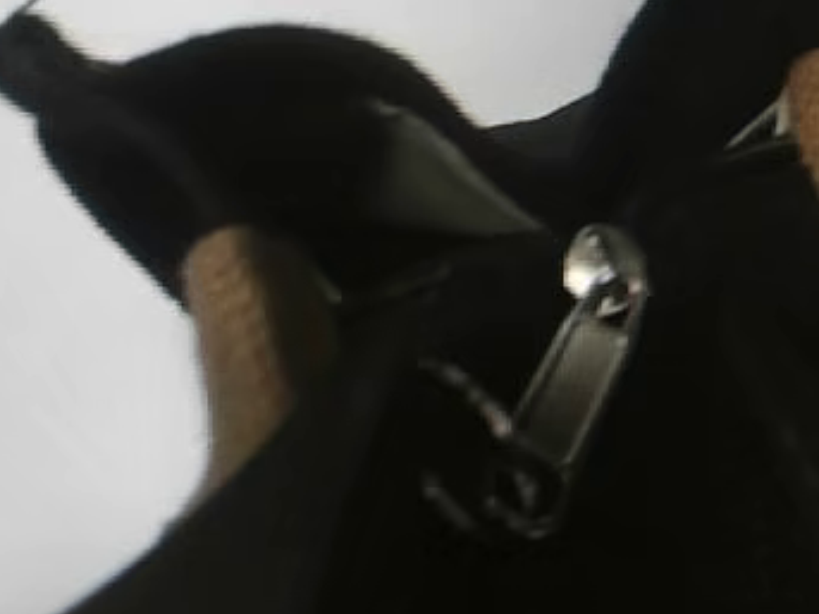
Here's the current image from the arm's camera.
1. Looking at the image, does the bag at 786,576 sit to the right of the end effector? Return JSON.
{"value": true}
